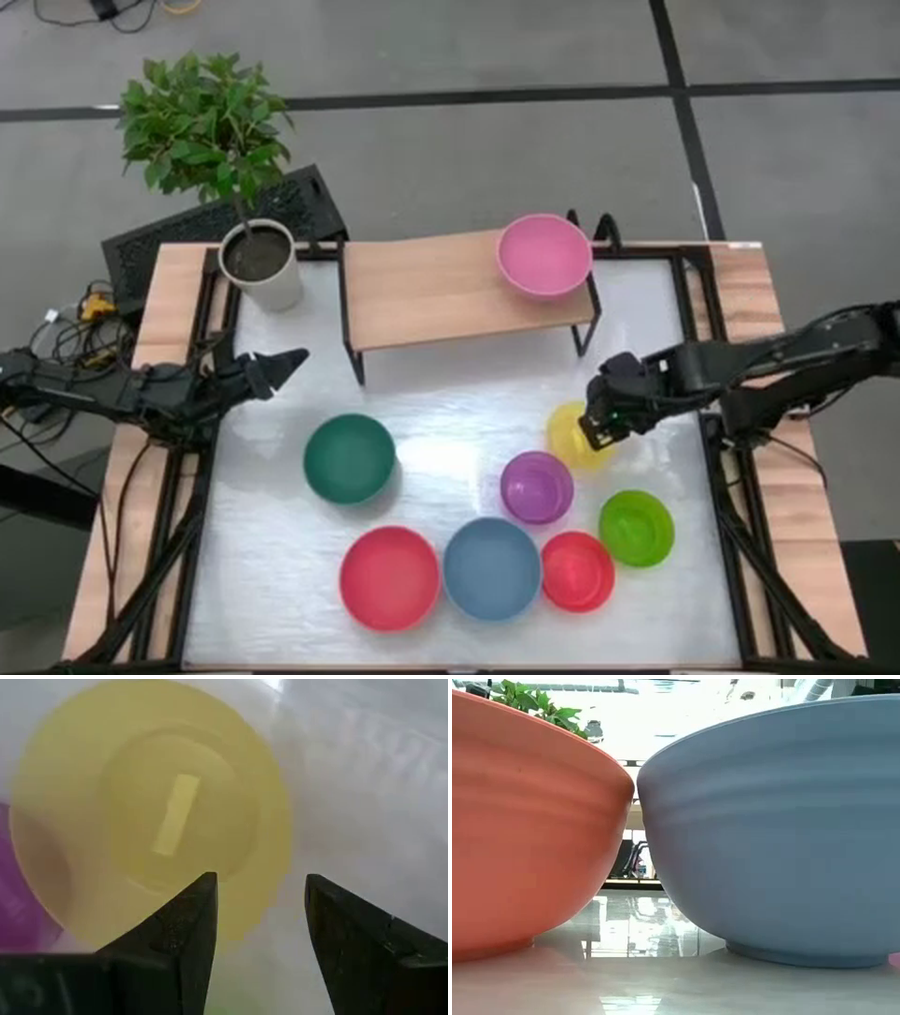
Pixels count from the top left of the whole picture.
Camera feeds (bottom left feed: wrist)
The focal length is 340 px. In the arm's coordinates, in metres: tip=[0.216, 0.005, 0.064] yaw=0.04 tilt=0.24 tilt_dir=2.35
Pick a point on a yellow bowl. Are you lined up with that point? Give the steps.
Yellow bowl: pixel (149, 819)
Spot straight below the gripper: (270, 843)
Offset right in the image ≈ -0.063 m
Offset up in the image ≈ 0.012 m
Image right, in the arm's axes = (cos(yaw), sin(yaw)) = (cos(0.04), sin(0.04)) = (0.999, 0.040)
Image up, in the arm's axes = (-sin(yaw), cos(yaw)) = (-0.040, 0.999)
Move = offset right * image right + offset up * image up = -0.063 * (0.999, 0.040) + 0.012 * (-0.040, 0.999) = (-0.063, 0.009) m
Target = tip + move = (0.216, 0.005) + (-0.063, 0.009) = (0.153, 0.014) m
Length of the move = sqrt((-0.063)^2 + 0.009^2) = 0.064 m
Lined up (within 0.02 m)? 0.064 >= 0.02, so no
